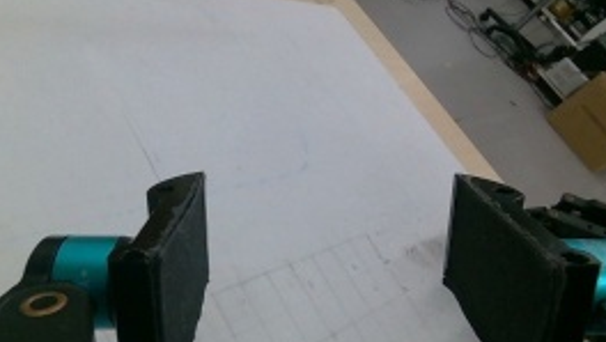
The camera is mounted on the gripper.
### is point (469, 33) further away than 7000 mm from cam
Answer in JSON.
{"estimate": false}

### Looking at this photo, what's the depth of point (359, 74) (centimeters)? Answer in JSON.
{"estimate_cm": 50.6}

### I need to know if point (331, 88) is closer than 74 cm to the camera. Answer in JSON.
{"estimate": true}

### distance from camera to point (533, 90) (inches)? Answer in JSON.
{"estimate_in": 124.9}

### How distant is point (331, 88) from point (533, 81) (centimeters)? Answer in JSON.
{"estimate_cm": 318.6}

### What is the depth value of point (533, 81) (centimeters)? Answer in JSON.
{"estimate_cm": 325.9}

